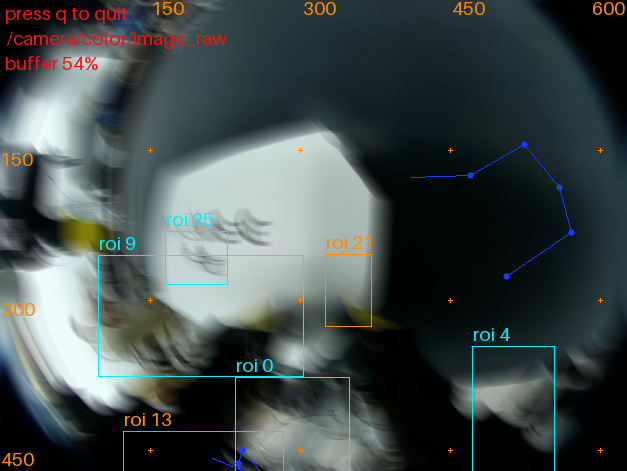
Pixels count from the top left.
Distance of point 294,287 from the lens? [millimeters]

106 millimeters

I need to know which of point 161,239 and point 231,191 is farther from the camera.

point 161,239

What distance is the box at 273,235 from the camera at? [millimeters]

113 millimeters

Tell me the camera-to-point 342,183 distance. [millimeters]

107 millimeters

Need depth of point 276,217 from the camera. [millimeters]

112 millimeters

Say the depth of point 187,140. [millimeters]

229 millimeters

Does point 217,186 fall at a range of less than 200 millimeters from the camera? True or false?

true

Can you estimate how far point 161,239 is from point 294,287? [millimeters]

181 millimeters

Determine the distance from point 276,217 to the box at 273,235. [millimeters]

10 millimeters

